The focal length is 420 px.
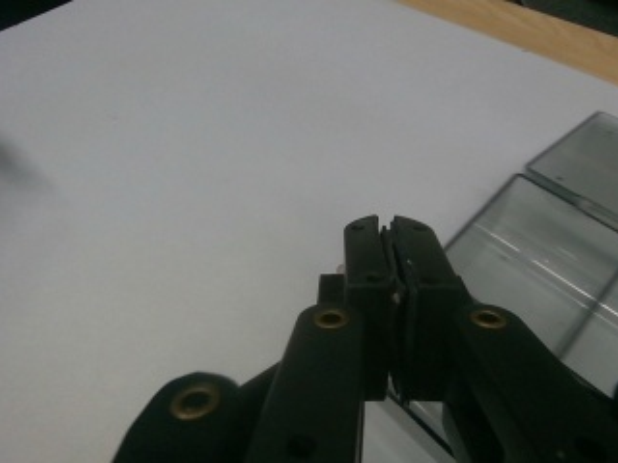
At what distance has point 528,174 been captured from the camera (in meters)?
0.197

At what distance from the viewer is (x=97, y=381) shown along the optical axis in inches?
8.27

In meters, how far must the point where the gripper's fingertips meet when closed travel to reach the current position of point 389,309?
0.034

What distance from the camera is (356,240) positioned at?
9.7cm

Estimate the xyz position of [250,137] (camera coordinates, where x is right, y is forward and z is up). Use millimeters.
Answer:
(-40, 298, 65)

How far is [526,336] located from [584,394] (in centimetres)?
1.3

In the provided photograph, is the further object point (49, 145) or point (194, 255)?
point (49, 145)

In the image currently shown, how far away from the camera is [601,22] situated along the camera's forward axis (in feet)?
4.555

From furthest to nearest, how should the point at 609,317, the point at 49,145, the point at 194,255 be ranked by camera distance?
the point at 49,145 → the point at 194,255 → the point at 609,317

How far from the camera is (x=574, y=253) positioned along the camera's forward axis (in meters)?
0.203

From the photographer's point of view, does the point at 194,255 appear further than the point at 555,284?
Yes

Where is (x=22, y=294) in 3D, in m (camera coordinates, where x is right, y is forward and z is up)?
(-0.157, 0.244, -0.035)

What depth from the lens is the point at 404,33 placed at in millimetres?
352

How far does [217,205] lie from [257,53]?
16.4 centimetres

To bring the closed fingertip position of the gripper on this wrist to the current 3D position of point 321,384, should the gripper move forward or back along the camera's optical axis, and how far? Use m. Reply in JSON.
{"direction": "back", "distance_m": 0.053}

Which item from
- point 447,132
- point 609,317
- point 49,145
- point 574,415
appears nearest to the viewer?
point 574,415

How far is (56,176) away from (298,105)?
17.2cm

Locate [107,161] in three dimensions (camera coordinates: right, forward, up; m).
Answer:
(-0.137, 0.299, 0.048)

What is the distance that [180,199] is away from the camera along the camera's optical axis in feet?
0.891

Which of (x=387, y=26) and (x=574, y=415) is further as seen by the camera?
(x=387, y=26)

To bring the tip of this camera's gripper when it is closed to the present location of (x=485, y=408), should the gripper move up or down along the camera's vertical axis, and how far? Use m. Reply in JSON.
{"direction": "down", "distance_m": 0.019}

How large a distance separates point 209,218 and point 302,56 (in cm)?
17.2

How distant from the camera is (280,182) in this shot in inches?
10.66

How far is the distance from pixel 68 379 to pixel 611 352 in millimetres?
258

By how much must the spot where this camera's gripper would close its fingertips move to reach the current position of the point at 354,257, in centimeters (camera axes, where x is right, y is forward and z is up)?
(-0.8, -2.2, 0.1)

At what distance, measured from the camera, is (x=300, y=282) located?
22.7cm

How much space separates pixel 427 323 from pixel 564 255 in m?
0.172
